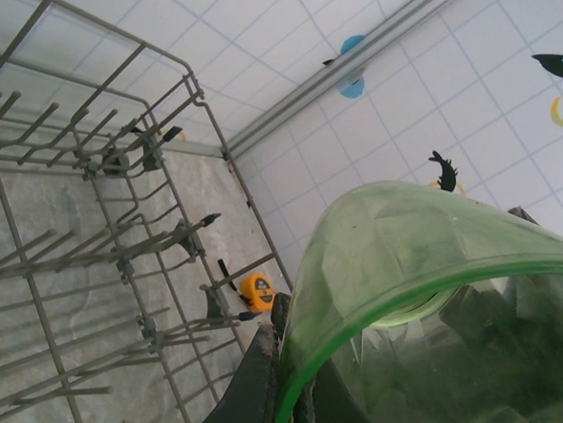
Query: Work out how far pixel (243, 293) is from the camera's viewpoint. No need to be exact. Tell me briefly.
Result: Somewhere near 55 cm.
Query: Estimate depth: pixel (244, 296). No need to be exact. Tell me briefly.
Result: Pixel (244, 296) sits about 55 cm away.
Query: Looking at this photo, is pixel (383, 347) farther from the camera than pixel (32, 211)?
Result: No.
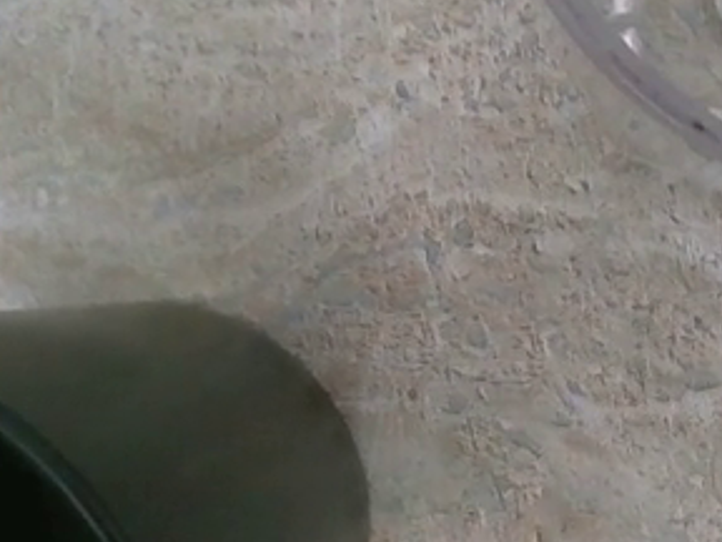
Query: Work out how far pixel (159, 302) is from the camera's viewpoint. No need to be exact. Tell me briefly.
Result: Somewhere near 18 cm.
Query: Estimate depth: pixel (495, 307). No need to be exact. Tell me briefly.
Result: Pixel (495, 307) sits about 18 cm away.
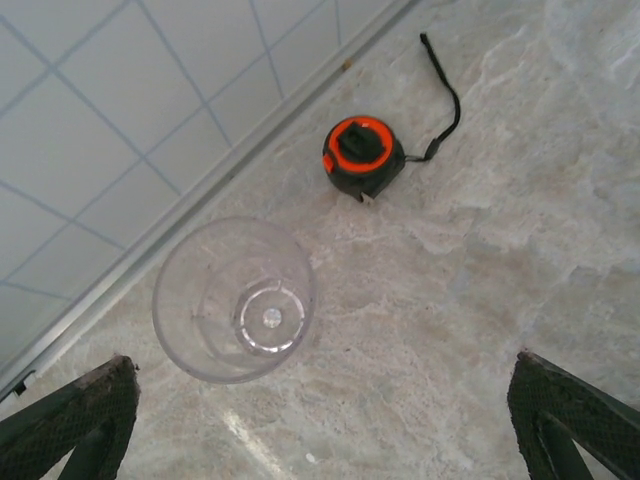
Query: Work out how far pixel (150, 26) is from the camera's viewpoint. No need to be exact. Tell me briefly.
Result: Somewhere near 24 cm.
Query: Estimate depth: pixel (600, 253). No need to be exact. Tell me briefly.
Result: Pixel (600, 253) sits about 27 cm away.
